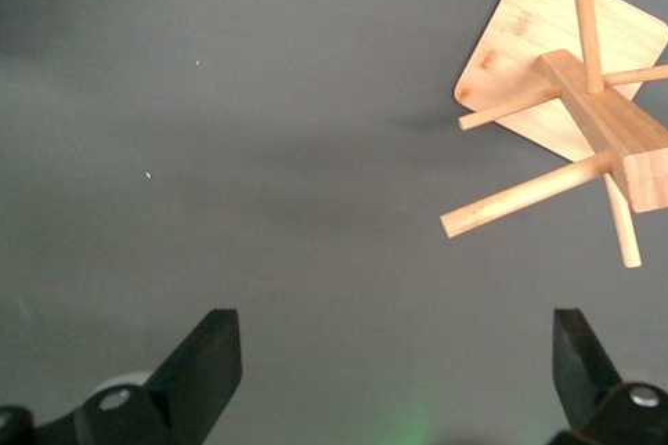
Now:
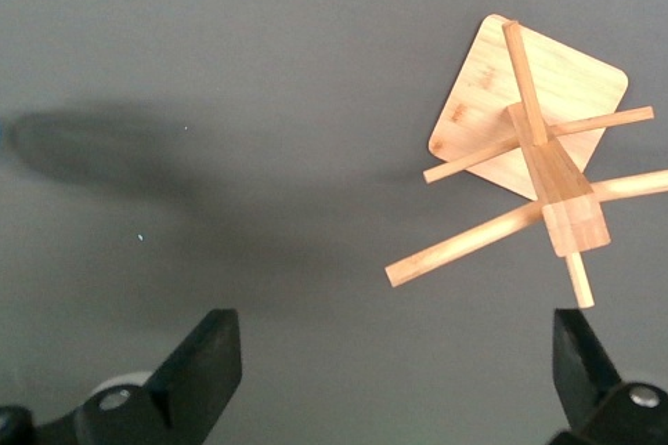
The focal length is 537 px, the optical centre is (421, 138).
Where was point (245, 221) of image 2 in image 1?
[257, 163]
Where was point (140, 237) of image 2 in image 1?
[147, 174]
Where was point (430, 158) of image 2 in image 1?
[456, 106]
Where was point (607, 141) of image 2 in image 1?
[641, 98]
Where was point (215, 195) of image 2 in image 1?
[226, 135]
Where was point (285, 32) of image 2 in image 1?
out of view
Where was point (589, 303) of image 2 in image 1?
[636, 263]
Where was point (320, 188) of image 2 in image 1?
[337, 132]
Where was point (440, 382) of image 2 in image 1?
[450, 333]
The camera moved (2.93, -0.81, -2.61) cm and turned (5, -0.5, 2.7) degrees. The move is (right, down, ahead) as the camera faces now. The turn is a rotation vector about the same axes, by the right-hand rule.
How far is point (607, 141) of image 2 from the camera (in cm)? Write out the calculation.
Match in image 1: (641, 98)
Lens distortion: small
Corrected for the turn = (641, 98) rotated by (-5, 0.5, -2.7) degrees = (645, 134)
Parallax in x = 645 - 607 = 38 px
Pixels from centre = 645 - 421 = 224 px
Depth = (focal length * move right - pixels from centre * move ahead) / parallax = (537 * 2.93 - 224 * (-2.61)) / 38 = (1573.41 - (-584.64)) / 38 = 2158.05 / 38 = 56.8 cm
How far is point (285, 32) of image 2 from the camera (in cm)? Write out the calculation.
Match in image 1: out of view, so can't triangulate
Estimated depth ~ 58.0 cm
